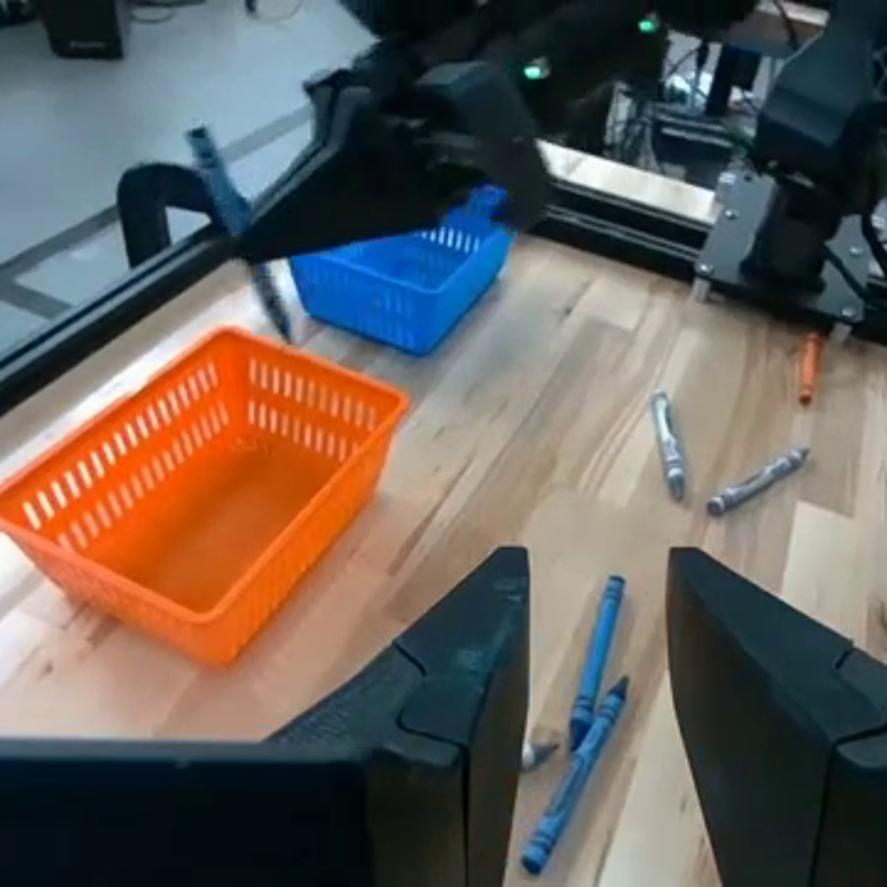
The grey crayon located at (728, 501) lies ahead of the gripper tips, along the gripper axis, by 0.308 m.
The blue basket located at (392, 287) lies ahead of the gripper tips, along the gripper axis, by 0.375 m.
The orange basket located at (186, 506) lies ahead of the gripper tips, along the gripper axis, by 0.260 m.
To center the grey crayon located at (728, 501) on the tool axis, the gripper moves 0.096 m to the right and 0.121 m down.
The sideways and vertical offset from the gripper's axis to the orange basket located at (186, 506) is 0.181 m to the left and 0.104 m down.
